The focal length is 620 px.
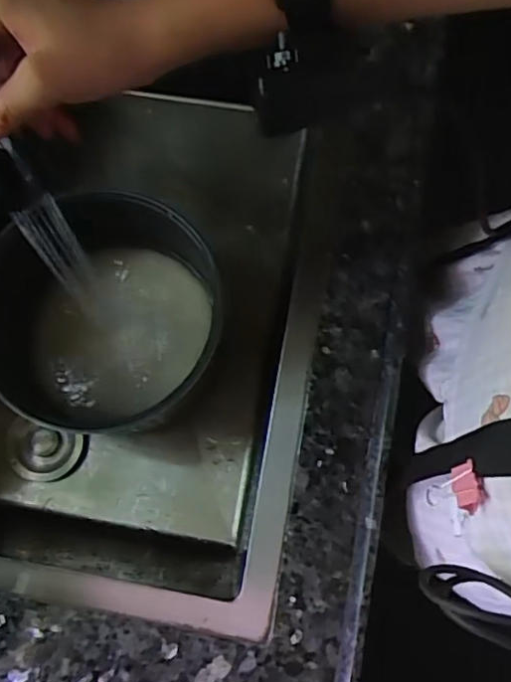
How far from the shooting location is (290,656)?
445 millimetres

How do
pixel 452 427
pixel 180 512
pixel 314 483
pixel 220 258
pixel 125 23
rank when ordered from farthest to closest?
1. pixel 220 258
2. pixel 180 512
3. pixel 314 483
4. pixel 452 427
5. pixel 125 23

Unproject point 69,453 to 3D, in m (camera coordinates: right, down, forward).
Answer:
(-0.202, 0.122, 0.664)

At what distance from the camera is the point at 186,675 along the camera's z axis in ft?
1.448

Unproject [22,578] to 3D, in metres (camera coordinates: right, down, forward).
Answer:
(-0.174, 0.177, 0.455)

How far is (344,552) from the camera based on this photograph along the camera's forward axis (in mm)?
460

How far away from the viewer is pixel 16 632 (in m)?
0.446

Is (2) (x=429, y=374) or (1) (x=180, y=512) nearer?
(2) (x=429, y=374)

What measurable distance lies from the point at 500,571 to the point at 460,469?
0.195 ft

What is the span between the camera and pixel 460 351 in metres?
0.446

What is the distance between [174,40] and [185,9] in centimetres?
1.4

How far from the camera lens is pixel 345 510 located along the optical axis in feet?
1.530

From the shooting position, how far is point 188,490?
26.03 inches

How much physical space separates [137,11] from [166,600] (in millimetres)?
385

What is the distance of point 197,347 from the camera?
0.668m

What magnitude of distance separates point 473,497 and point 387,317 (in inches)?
7.18

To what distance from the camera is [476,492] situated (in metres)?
0.351

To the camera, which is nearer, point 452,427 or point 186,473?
point 452,427

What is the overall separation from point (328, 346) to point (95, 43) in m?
0.277

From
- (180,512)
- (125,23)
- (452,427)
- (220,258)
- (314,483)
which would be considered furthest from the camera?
(220,258)

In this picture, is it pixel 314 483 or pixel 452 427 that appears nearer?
pixel 452 427

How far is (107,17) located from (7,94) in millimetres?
61

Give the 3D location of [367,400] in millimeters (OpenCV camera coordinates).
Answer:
(87, 46, 483)
